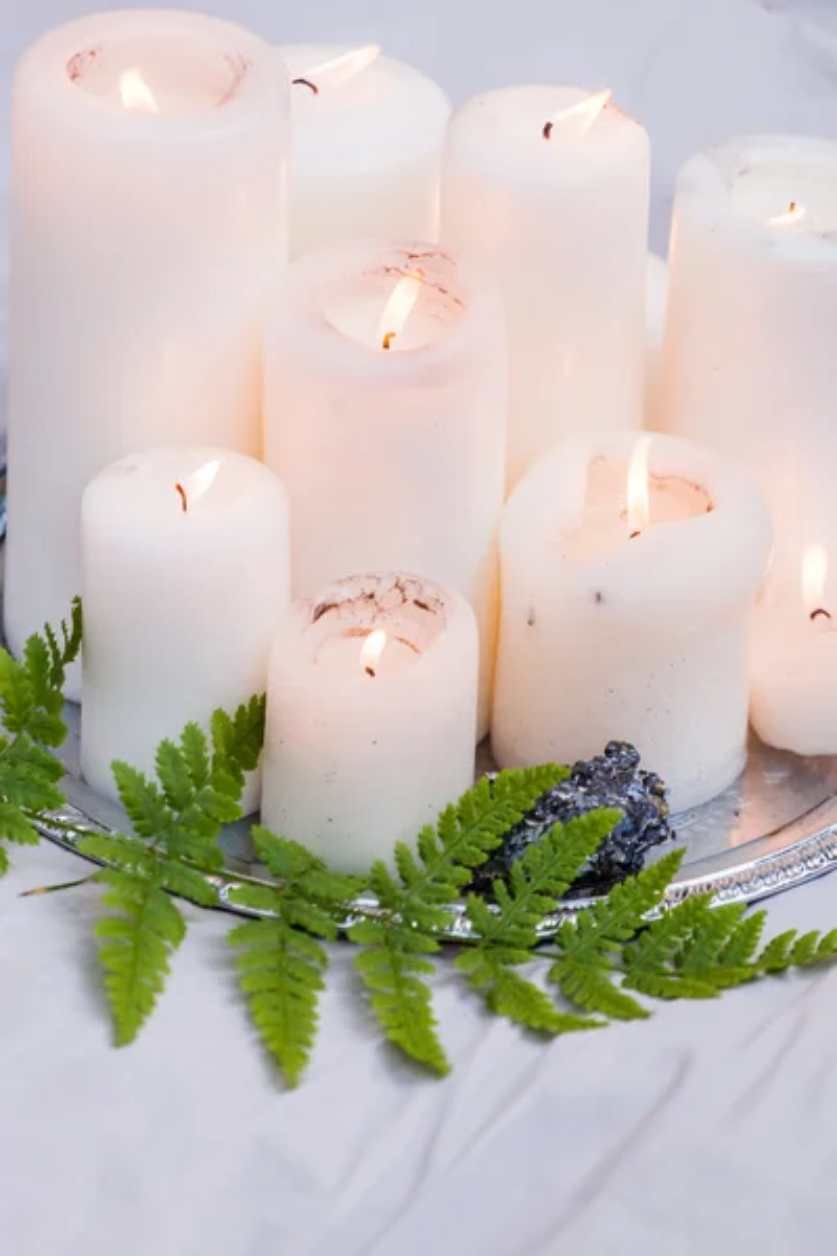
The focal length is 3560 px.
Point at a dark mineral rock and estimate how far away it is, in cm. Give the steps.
Position in the image: (582, 800)
Opposite edges: (473, 880), (664, 786)
Size in pixels = sqrt((664 - 473)^2 + (880 - 786)^2) = 213 px
Physical size ≈ 5.9 cm
Distance = focal length * physical size / size in pixels = 3560 * 5.9 / 213 = 98.6 cm
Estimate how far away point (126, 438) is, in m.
1.037
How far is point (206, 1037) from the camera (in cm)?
94.2
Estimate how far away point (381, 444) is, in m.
1.007
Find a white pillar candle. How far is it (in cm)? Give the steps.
Position in the image: (392, 419)
Opposite edges: (358, 243), (484, 729)
Size in pixels = sqrt((484 - 358)^2 + (729 - 243)^2) = 502 px
Physical size ≈ 14.3 cm
Distance = focal length * physical size / size in pixels = 3560 * 14.3 / 502 = 101.4 cm
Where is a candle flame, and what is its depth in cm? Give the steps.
Position in the image: (639, 486)
Opposite edges: (637, 534), (643, 436)
Size in pixels = sqrt((643 - 637)^2 + (534 - 436)^2) = 98 px
Physical size ≈ 2.8 cm
Distance = focal length * physical size / size in pixels = 3560 * 2.8 / 98 = 101.7 cm
